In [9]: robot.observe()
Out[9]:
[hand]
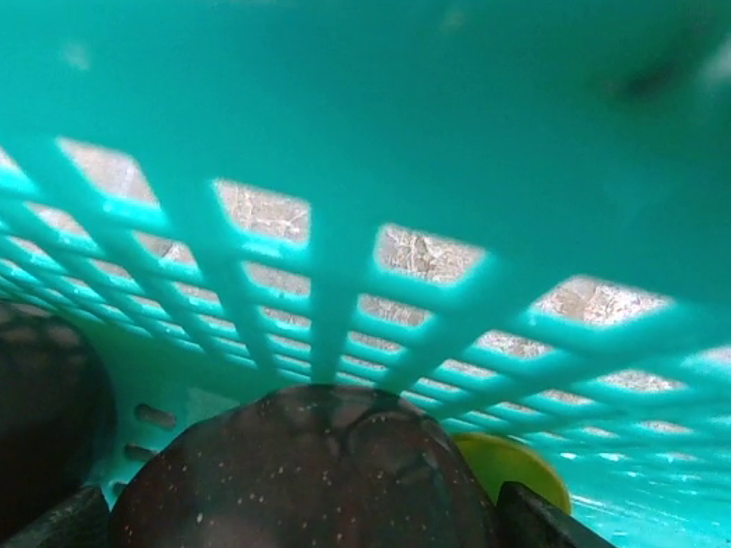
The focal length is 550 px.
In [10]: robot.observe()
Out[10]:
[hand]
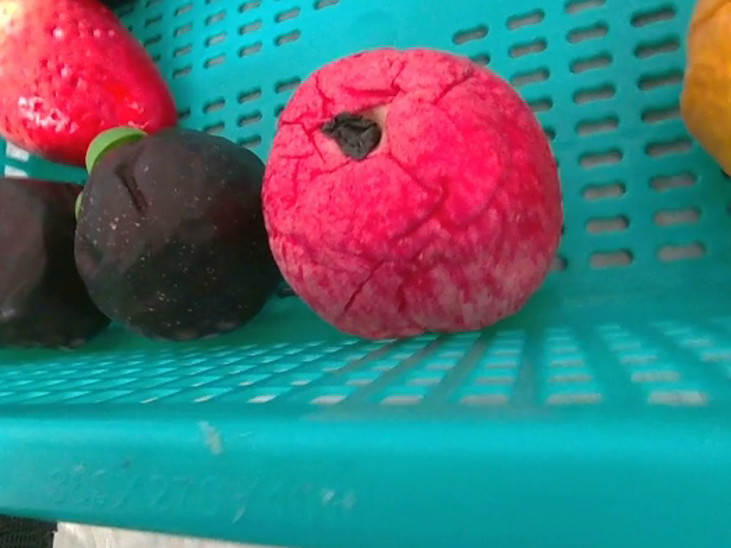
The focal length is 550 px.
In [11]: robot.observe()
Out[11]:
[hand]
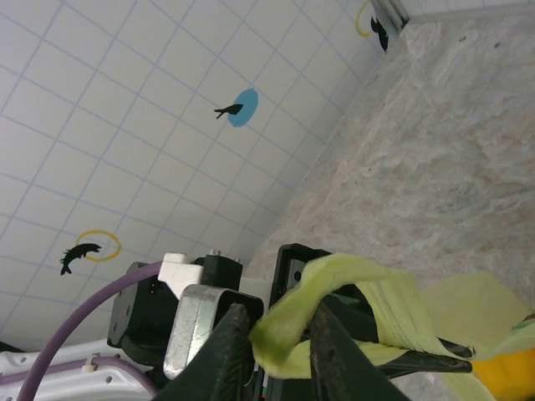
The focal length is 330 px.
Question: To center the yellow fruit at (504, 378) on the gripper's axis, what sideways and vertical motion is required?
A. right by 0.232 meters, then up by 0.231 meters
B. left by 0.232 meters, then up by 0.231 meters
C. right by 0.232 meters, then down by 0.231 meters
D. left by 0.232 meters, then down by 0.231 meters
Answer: C

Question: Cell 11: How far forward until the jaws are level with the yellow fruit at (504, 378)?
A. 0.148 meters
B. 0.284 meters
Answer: A

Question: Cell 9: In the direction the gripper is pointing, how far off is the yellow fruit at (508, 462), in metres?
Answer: 0.010 meters

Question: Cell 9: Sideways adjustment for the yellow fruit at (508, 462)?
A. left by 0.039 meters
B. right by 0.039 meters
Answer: B

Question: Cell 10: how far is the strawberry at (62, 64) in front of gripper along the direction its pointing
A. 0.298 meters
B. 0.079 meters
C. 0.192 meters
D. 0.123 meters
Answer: D

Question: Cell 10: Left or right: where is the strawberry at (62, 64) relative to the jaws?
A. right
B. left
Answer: B

